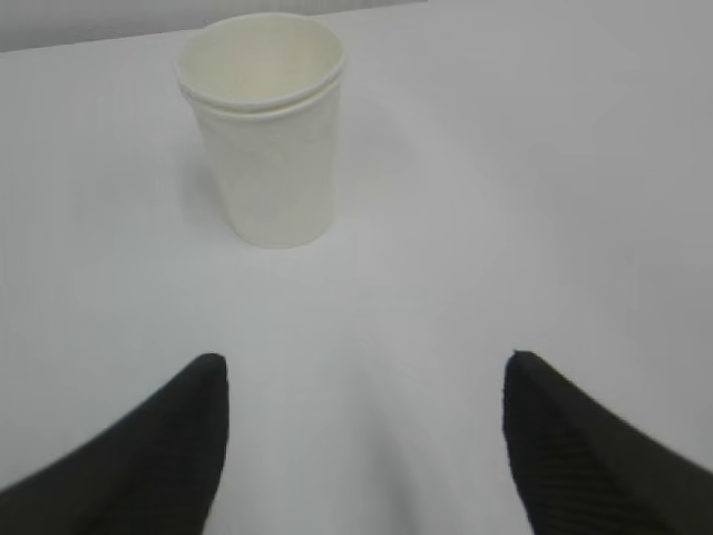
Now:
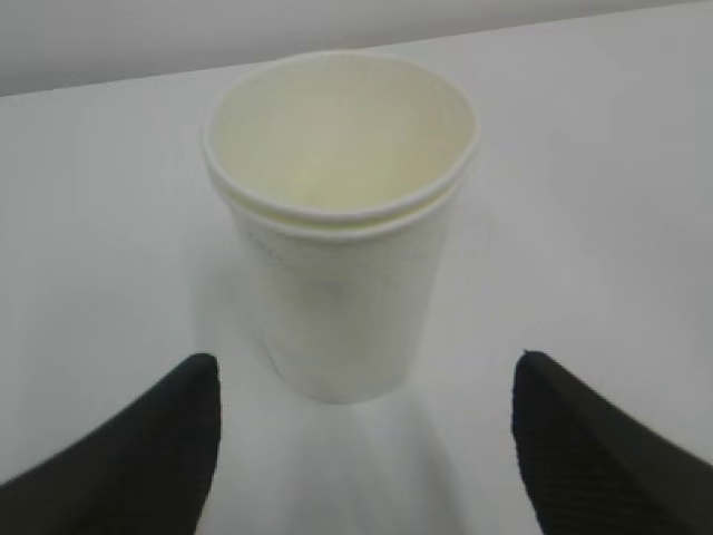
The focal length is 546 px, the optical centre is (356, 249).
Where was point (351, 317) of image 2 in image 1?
[273, 178]
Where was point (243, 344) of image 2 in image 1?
[221, 217]
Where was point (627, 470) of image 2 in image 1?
on the gripper
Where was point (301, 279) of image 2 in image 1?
[240, 151]
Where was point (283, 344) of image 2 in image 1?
[240, 205]
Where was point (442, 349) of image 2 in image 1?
[354, 221]
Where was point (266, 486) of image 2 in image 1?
[230, 290]
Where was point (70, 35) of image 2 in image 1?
out of view
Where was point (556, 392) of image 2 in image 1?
on the gripper
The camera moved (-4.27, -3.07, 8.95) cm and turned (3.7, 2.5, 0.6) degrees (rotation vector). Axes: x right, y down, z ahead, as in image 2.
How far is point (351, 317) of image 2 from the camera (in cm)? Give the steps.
Match in image 1: (273, 178)
Lens distortion: small
Corrected for the turn = (273, 178) rotated by (-3.7, -2.5, -0.6) degrees = (248, 214)
Parallax in x = 248 − 351 = -103 px
Pixels from centre = 248 − 356 = -108 px
Depth = (focal length × move right − pixels from centre × move ahead) ÷ parallax = (546 × (-4.27) − (-108) × 8.95) ÷ (-103) = (-2331.42 − (-966.6)) ÷ (-103) = -1364.82 ÷ (-103) = 13.3 cm
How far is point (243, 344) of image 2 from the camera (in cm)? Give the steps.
Match in image 1: (221, 217)
Lens distortion: small
Corrected for the turn = (221, 217) rotated by (-3.7, -2.5, -0.6) degrees = (196, 254)
Parallax in y = 254 − 344 = -90 px
Pixels from centre = 254 − 249 = 5 px
Depth = (focal length × move down − pixels from centre × move ahead) ÷ parallax = (546 × (-3.07) − 5 × 8.95) ÷ (-90) = (-1676.22 − 44.75) ÷ (-90) = -1720.97 ÷ (-90) = 19.1 cm
